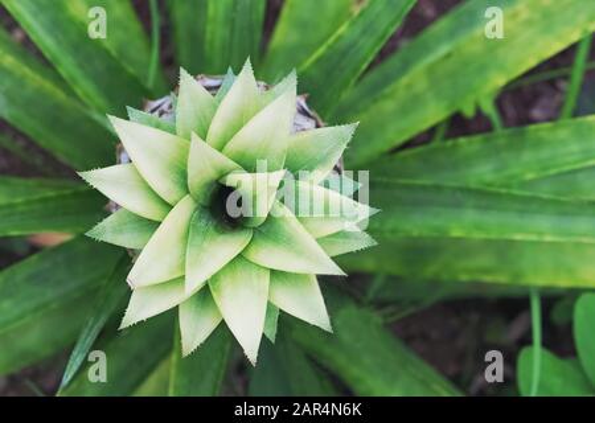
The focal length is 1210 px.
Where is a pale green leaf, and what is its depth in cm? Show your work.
Position in the image: (242, 302)
Endpoints: (236, 258), (253, 364)
Apparent size = √((253 - 236)² + (364 - 258)²) = 107 px
Physical size ≈ 4.6 cm
Depth = focal length · physical size / apparent size = 1210 · 4.6 / 107 = 52.0 cm
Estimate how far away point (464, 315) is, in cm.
91.1
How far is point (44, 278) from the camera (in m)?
0.679
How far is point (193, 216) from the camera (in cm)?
52.1
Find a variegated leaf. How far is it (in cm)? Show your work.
Position in the image: (127, 191)
Endpoints: (79, 172), (167, 213)
Apparent size = √((167 - 79)² + (213 - 172)²) = 97 px
Physical size ≈ 4.1 cm
Depth = focal length · physical size / apparent size = 1210 · 4.1 / 97 = 51.1 cm
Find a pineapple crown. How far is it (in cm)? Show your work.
Position in the image: (230, 212)
Endpoints: (185, 72), (254, 362)
Apparent size = √((254 - 185)² + (362 - 72)²) = 298 px
Physical size ≈ 12.8 cm
Depth = focal length · physical size / apparent size = 1210 · 12.8 / 298 = 52.0 cm
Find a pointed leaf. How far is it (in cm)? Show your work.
Position in the image: (98, 317)
Endpoints: (61, 387), (128, 258)
Apparent size = √((128 - 61)² + (387 - 258)²) = 145 px
Physical size ≈ 7.1 cm
Depth = focal length · physical size / apparent size = 1210 · 7.1 / 145 = 59.2 cm
